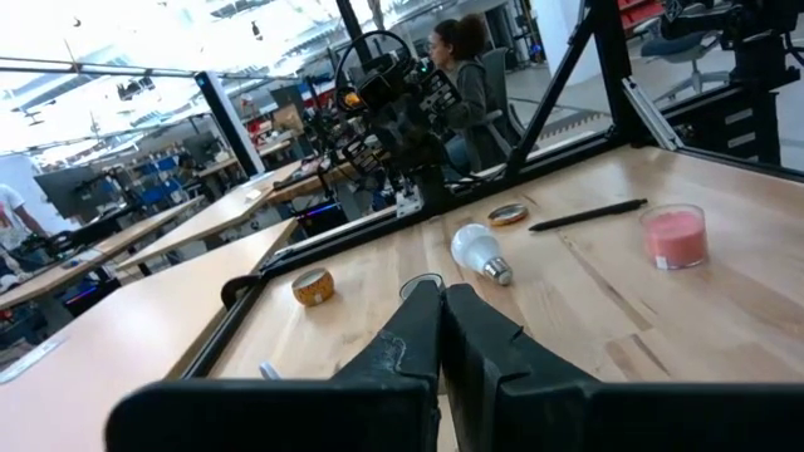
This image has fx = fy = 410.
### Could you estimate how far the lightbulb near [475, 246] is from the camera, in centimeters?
It's roughly 47.6 centimeters from the lens.

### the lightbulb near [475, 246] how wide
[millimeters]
Looks like 45 millimeters.

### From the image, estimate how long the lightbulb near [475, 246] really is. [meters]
It comes to about 0.069 meters.

